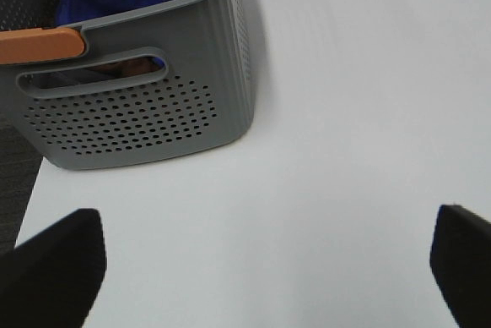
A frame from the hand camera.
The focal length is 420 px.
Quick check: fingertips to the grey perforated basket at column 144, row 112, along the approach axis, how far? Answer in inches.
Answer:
10.4in
